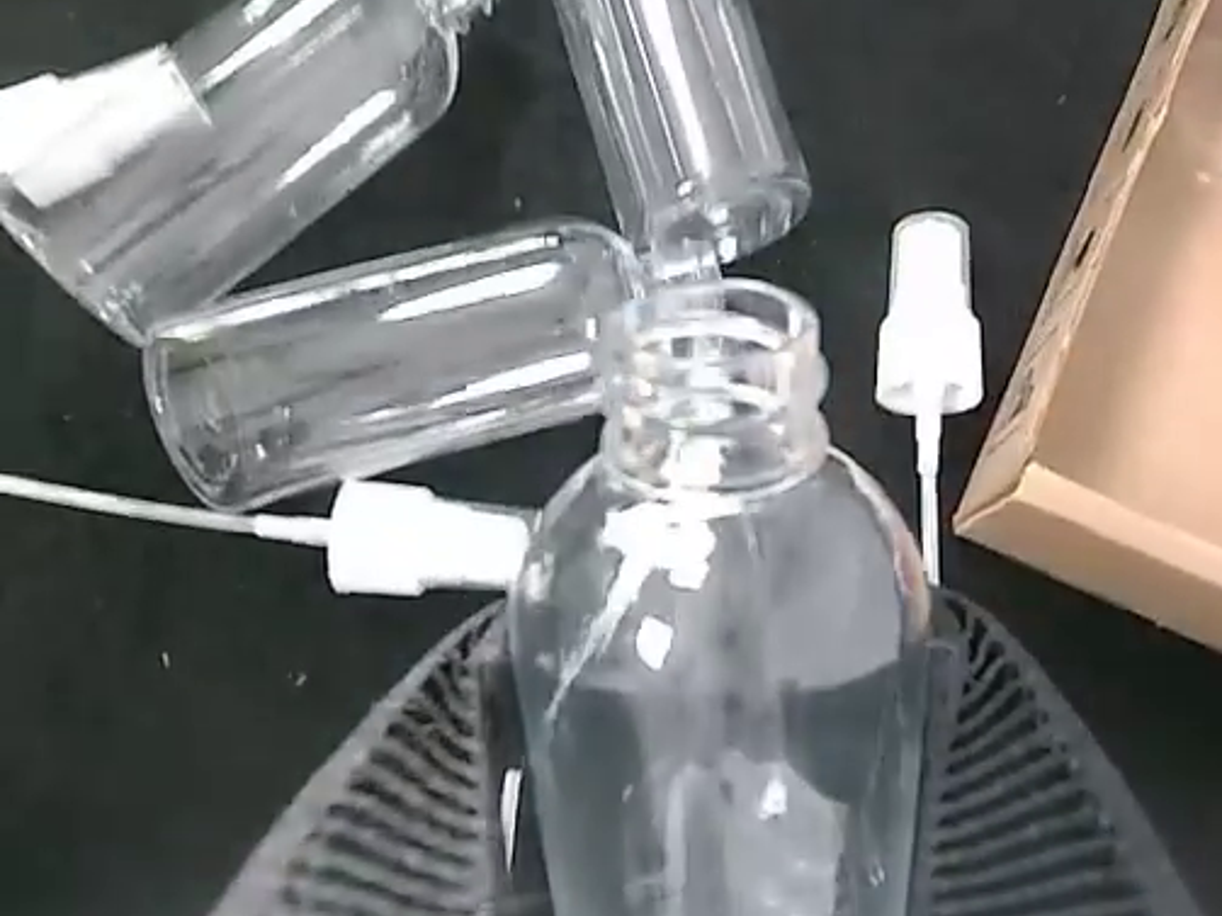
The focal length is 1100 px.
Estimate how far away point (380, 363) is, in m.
0.220
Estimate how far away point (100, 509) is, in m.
0.237
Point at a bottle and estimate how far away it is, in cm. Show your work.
Location: (326, 69)
Edge pixels: (194, 27), (336, 202)
Apparent span = sqrt((336 - 194)**2 + (202 - 27)**2) = 225 px
True span ~ 4.7 cm
Distance = focal length * true span / apparent span = 1100 * 4.7 / 225 = 23.0 cm
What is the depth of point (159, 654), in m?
0.232
